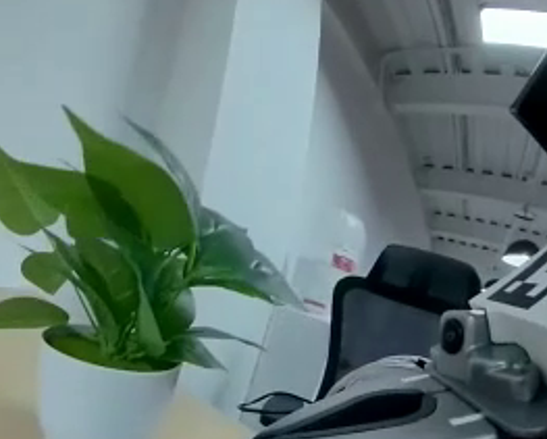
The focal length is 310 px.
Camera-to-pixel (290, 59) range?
1.2 metres
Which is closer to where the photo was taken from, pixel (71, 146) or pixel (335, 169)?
pixel (71, 146)
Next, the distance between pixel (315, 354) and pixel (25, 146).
1.3 metres
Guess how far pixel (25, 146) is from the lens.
0.6 metres
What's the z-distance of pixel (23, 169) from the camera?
0.2 metres
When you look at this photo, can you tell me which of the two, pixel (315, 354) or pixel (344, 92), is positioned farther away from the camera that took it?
pixel (344, 92)
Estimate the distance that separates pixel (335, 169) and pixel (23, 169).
2.1 metres
